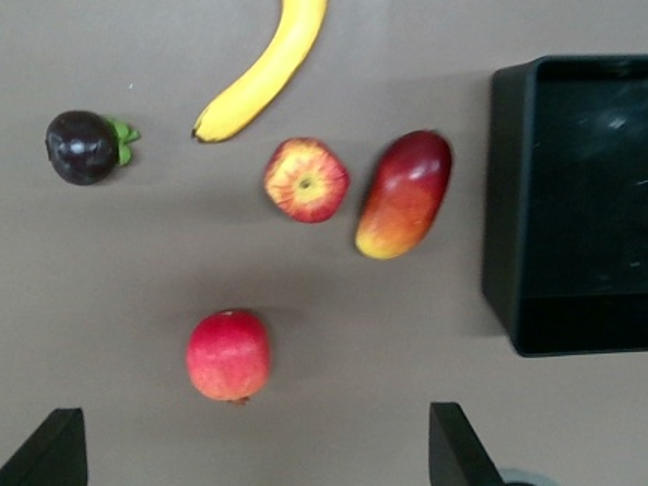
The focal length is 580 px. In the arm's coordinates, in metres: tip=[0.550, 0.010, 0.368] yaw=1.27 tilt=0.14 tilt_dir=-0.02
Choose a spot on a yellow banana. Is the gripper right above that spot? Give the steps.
Yellow banana: at (241, 101)
Where the gripper would land: (269, 188)
Error right in the image: about -0.022 m
Error up in the image: about 0.068 m
Image right, in the arm's axes = (cos(yaw), sin(yaw)) = (cos(1.27), sin(1.27)) = (0.296, 0.955)
Image up, in the arm's axes = (-sin(yaw), cos(yaw)) = (-0.955, 0.296)
Move = error right * image right + error up * image up = -0.022 * (0.296, 0.955) + 0.068 * (-0.955, 0.296) = (-0.071, -0.001) m
Goal = tip + move = (0.550, 0.010) + (-0.071, -0.001) = (0.479, 0.009) m
Distance to move = sqrt((-0.071)^2 + (-0.001)^2) = 0.071 m
Lined up (within 0.02 m)? 0.071 >= 0.02, so no
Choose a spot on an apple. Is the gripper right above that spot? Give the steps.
Apple: at (304, 176)
Where the gripper would land: (269, 188)
Error right in the image: about 0.028 m
Error up in the image: about 0.009 m
Image right, in the arm's axes = (cos(yaw), sin(yaw)) = (cos(1.27), sin(1.27)) = (0.296, 0.955)
Image up, in the arm's axes = (-sin(yaw), cos(yaw)) = (-0.955, 0.296)
Move = error right * image right + error up * image up = 0.028 * (0.296, 0.955) + 0.009 * (-0.955, 0.296) = (0.000, 0.029) m
Goal = tip + move = (0.550, 0.010) + (0.000, 0.029) = (0.550, 0.039) m
Distance to move = sqrt(0.000^2 + 0.029^2) = 0.029 m
Lined up (within 0.02 m)? 0.029 >= 0.02, so no
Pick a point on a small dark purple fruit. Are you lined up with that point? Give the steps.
Small dark purple fruit: at (87, 145)
Where the gripper would land: (269, 188)
Error right in the image: about -0.147 m
Error up in the image: about 0.037 m
Image right, in the arm's axes = (cos(yaw), sin(yaw)) = (cos(1.27), sin(1.27)) = (0.296, 0.955)
Image up, in the arm's axes = (-sin(yaw), cos(yaw)) = (-0.955, 0.296)
Move = error right * image right + error up * image up = -0.147 * (0.296, 0.955) + 0.037 * (-0.955, 0.296) = (-0.079, -0.129) m
Goal = tip + move = (0.550, 0.010) + (-0.079, -0.129) = (0.471, -0.119) m
Distance to move = sqrt((-0.079)^2 + (-0.129)^2) = 0.151 m
Lined up (within 0.02 m)? 0.151 >= 0.02, so no
